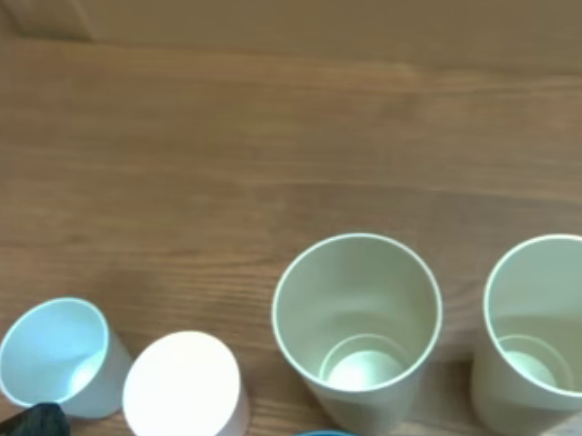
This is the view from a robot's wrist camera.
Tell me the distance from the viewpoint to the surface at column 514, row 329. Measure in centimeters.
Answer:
41.3 cm.
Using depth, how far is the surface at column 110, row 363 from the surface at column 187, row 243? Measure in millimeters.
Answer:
152 mm.
